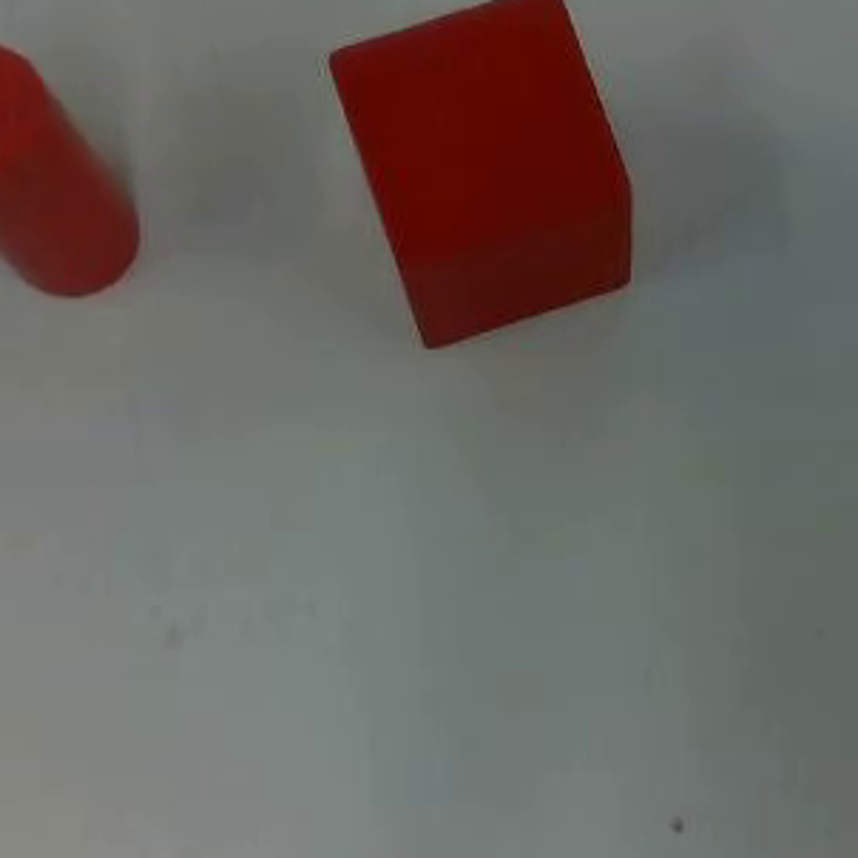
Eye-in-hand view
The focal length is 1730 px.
Question: Suppose a robot labels objects in order along a horizontal pass, and the cylinder seen at (15, 169) gets an earlier label than the cube seen at (481, 166). Did it start at the right or left?
Answer: left

Question: Which side should I shove the cylinder seen at (15, 169) from, left or right, so it slides out of the frame across the closer side edge?
Answer: right

